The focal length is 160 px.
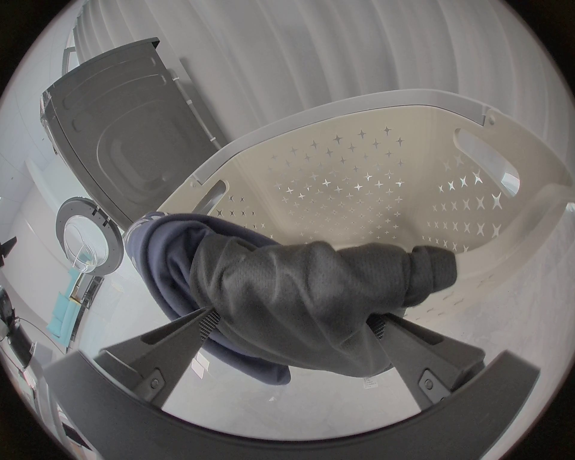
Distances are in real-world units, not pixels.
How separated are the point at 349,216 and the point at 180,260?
1.116ft

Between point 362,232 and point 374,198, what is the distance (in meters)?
0.109

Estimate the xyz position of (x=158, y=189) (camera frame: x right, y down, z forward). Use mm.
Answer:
(-348, -108, 335)

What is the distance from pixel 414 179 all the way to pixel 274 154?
0.262 meters

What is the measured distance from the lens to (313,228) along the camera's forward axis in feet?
1.324

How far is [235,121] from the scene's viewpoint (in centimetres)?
54.4

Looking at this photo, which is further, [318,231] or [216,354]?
[318,231]

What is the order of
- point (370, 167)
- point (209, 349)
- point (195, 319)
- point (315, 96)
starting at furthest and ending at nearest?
point (315, 96) > point (370, 167) > point (209, 349) > point (195, 319)

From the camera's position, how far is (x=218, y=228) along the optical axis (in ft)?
0.424

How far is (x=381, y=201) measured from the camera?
29.0cm

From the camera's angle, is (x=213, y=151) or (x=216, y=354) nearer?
(x=216, y=354)

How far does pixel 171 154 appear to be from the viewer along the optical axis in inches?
13.82

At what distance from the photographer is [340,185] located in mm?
293

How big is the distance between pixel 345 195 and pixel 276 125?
0.191m

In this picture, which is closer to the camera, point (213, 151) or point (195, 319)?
point (195, 319)

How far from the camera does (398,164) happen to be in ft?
0.729

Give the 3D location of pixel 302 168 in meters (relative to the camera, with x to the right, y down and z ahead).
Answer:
(0.028, -0.116, 0.284)

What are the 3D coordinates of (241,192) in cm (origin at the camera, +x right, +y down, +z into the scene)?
(-9.1, -7.3, 29.7)

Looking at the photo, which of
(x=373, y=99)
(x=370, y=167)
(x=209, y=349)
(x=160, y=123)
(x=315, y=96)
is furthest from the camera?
(x=315, y=96)

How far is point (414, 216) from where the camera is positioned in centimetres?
27.0

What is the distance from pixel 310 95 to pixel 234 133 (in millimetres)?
340

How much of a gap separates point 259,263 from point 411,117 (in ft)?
0.918

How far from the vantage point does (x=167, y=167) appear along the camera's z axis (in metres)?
0.348
